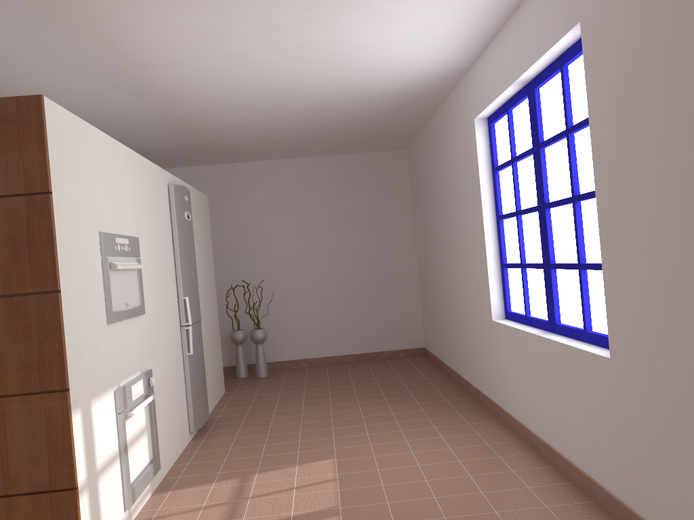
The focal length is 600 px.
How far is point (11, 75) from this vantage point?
3577 mm

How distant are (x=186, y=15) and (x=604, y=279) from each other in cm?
232

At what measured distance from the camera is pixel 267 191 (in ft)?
23.5

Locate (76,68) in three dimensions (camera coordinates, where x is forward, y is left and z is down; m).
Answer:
(3.56, 1.60, -1.13)

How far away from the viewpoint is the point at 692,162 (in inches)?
73.9

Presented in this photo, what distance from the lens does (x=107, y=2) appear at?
275 cm

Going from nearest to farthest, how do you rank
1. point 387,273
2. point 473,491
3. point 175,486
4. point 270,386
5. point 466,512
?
point 466,512, point 473,491, point 175,486, point 270,386, point 387,273

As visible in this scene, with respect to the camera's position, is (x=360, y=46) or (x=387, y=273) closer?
(x=360, y=46)

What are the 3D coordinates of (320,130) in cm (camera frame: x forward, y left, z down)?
(579, 26, -125)

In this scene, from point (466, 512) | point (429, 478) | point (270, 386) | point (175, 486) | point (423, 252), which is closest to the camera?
point (466, 512)

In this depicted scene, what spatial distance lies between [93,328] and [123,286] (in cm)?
47

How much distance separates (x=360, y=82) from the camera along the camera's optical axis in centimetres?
434

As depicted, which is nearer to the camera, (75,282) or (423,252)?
(75,282)

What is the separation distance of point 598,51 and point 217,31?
75.1 inches

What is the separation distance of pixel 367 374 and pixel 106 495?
3897 mm

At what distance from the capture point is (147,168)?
3915 millimetres

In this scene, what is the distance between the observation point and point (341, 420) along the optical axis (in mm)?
4610

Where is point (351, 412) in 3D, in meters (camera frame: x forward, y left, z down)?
(4.85, -0.04, 1.23)

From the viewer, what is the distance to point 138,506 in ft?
10.4

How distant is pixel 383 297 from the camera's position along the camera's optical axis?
7.22 meters

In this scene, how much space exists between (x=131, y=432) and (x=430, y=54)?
2872 mm

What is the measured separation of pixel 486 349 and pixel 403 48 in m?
2.22
